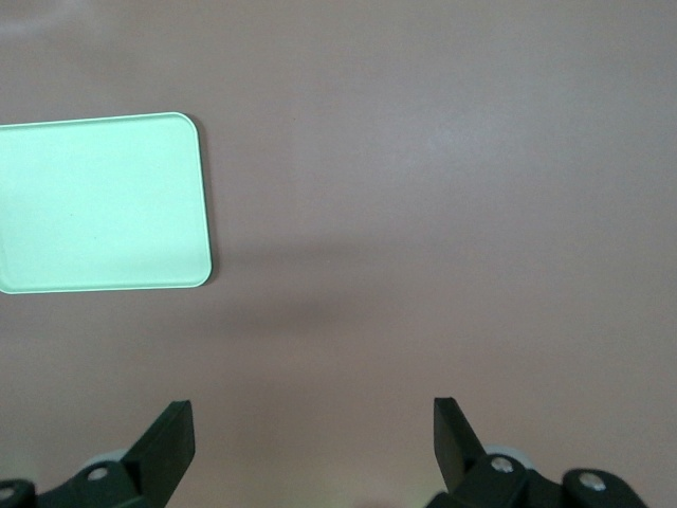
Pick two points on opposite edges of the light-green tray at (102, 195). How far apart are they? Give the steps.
Actual span ≈ 26.7 cm
Edge pixels: (100, 119), (106, 289)
Span in the image = √((106 − 100)² + (289 − 119)²) = 170 px
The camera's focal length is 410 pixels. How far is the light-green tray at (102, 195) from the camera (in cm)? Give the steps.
Depth = focal length × actual span / span in the image = 410 × 26.7 / 170 = 64.4 cm
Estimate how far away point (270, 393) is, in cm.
67.6
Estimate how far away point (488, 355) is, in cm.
63.4
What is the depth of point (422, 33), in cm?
56.4
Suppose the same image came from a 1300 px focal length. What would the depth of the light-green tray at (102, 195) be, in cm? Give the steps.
Depth = focal length × actual span / span in the image = 1300 × 26.7 / 170 = 204.2 cm
